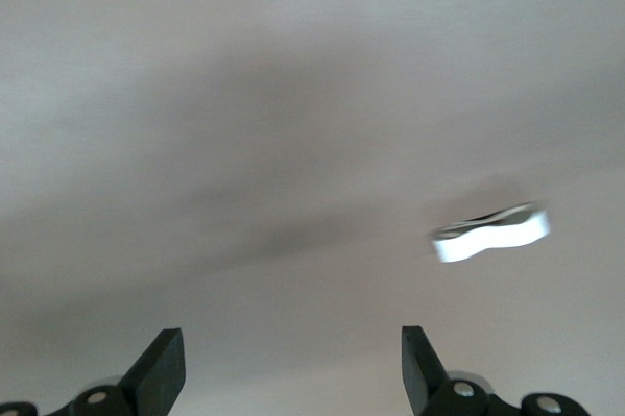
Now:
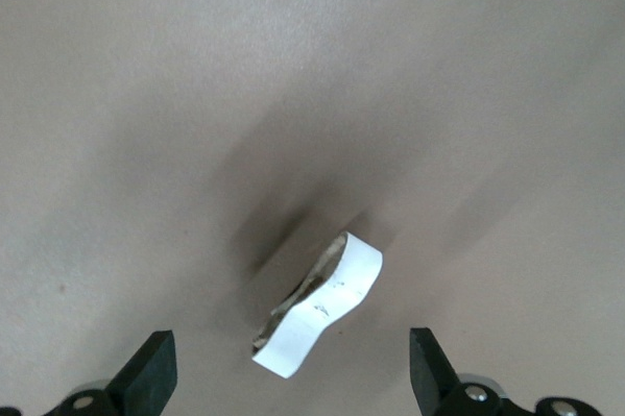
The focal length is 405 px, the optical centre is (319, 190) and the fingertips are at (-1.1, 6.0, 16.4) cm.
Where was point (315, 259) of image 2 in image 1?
[499, 208]
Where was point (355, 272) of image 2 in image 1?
[532, 228]
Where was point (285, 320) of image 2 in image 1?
[472, 231]
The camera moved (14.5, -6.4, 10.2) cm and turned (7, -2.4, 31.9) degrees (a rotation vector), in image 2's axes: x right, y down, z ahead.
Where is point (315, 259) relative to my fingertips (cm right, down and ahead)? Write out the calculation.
In image 1: (499, 208)
Lens distortion: small
Without the rotation = (499, 208) rotated by (-7, 2.4, -31.9) degrees = (514, 151)
Shift in x = 514 - 315 = 199 px
Pixels from centre = 514 - 319 = 195 px
Depth = (focal length * move right - pixels from centre * move ahead) / shift = (405 * 14.5 - 195 * 10.2) / 199 = (5872.5 - 1989) / 199 = 3883.5 / 199 = 19.5 cm
Right of the camera = (x - centre x) * depth / focal length = (315 - 319) * 19.5 / 405 = -0.2 cm
Down from the camera = (y - centre y) * depth / focal length = (259 - 190) * 19.5 / 405 = 3.3 cm
From the fingertips = (right, down, depth) - fingertips = (-0.2, 3.3, 19.5) - (-1.1, 6.0, 16.4) = (0.9, -2.7, 3.1) cm
Would closing now pinch that exact spot? no
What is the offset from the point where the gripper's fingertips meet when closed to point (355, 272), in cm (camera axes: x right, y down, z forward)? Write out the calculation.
In image 1: (532, 228)
Lens distortion: small
Without the rotation = (532, 228) rotated by (-7, 2.4, -31.9) degrees = (555, 151)
Shift in x = 555 - 355 = 200 px
Pixels from centre = 555 - 319 = 236 px
Depth = (focal length * move right - pixels from centre * move ahead) / shift = (405 * 14.5 - 236 * 10.2) / 200 = (5872.5 - 2407.2) / 200 = 3465.3 / 200 = 17.3 cm
Right of the camera = (x - centre x) * depth / focal length = (355 - 319) * 17.3 / 405 = 1.5 cm
Down from the camera = (y - centre y) * depth / focal length = (272 - 190) * 17.3 / 405 = 3.5 cm
From the fingertips = (right, down, depth) - fingertips = (1.5, 3.5, 17.3) - (-1.1, 6.0, 16.4) = (2.6, -2.5, 0.9) cm
Would closing now pinch that exact spot? no
